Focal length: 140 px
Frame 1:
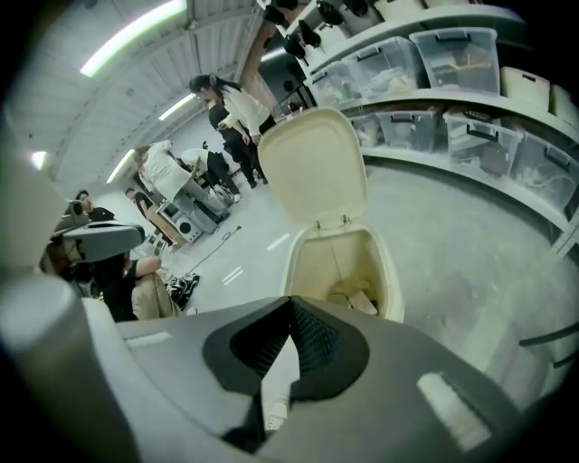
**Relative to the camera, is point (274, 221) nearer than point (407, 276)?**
No

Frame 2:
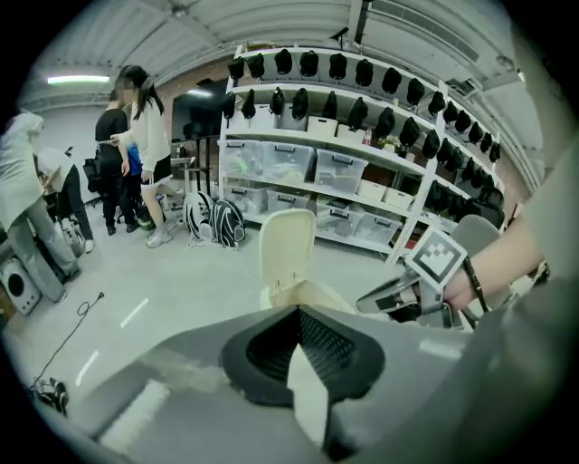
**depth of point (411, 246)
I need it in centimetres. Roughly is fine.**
137 cm

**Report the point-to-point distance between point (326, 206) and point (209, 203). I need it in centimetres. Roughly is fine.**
110 cm

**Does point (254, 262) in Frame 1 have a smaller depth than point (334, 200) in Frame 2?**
Yes

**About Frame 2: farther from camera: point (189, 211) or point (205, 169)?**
Point (205, 169)

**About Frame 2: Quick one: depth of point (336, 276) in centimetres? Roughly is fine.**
109 cm

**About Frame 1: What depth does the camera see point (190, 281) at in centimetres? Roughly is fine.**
110 cm

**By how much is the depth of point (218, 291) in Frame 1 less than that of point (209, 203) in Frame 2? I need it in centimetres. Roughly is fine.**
25 cm

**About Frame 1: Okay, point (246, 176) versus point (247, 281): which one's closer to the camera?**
Point (247, 281)

